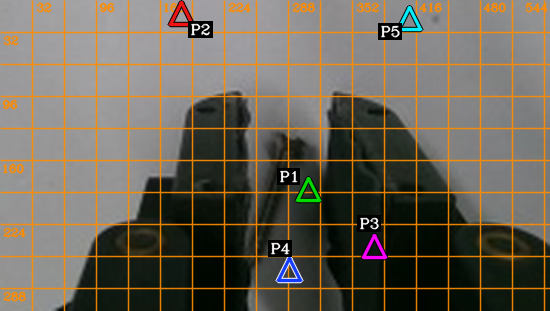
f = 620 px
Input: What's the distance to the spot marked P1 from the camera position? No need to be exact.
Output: 11 centimetres
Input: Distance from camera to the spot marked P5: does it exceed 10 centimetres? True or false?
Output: true
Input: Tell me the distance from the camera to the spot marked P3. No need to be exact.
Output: 7 centimetres
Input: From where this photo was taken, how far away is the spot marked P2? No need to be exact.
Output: 12 centimetres
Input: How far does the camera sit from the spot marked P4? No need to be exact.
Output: 11 centimetres
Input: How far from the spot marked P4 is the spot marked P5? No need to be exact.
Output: 5 centimetres
